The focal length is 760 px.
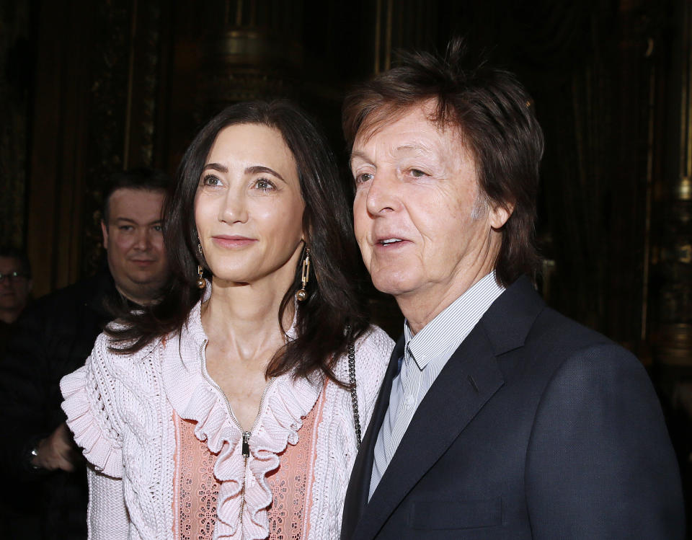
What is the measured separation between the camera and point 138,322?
1986 mm

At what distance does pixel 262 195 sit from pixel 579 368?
945 millimetres

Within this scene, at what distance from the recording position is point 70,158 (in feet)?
16.4

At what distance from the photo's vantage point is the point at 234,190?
1857 millimetres

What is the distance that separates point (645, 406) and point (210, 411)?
101 centimetres

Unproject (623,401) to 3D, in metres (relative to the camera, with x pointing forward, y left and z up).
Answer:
(1.21, -0.44, -0.21)

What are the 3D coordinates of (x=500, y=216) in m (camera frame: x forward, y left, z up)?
(1.64, -0.33, 0.12)

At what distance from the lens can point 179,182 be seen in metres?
2.04

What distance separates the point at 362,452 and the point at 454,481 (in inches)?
15.6

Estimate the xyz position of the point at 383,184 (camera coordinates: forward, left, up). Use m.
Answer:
(1.62, -0.08, 0.18)

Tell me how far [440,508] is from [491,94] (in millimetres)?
838

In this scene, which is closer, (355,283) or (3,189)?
(355,283)

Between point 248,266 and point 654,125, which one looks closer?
point 248,266

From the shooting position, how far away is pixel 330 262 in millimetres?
2090

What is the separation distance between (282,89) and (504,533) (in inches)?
155

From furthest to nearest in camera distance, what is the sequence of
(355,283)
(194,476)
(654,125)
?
(654,125) → (355,283) → (194,476)

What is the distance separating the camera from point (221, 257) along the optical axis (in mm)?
1857

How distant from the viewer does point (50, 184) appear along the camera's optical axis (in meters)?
4.85

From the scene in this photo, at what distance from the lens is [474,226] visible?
162 cm

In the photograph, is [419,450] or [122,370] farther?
[122,370]

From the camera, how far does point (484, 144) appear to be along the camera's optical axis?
1564 mm

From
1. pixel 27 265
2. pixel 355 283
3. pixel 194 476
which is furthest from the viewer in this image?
pixel 27 265

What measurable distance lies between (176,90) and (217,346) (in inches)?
178
